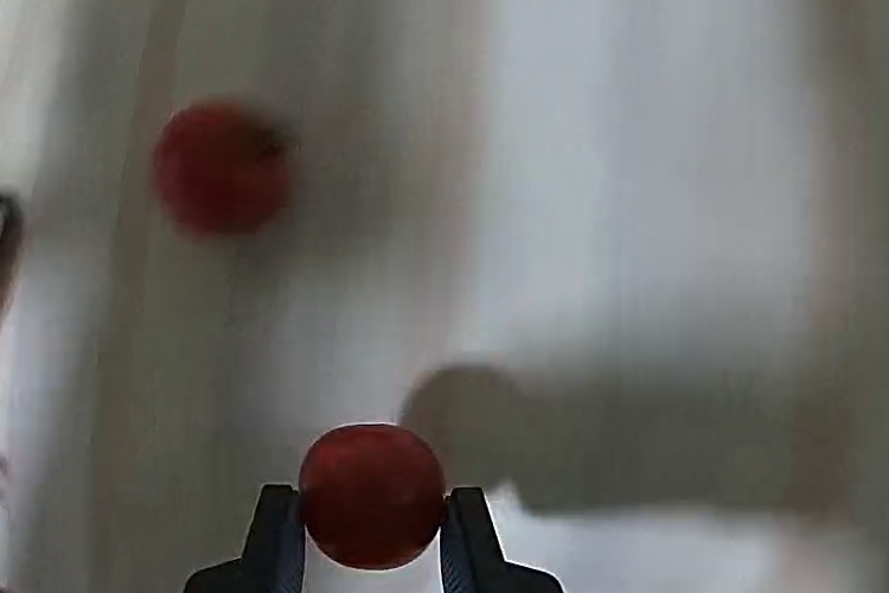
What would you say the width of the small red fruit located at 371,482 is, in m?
around 0.023 metres
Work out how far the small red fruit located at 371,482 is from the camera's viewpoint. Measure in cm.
around 11.2 centimetres
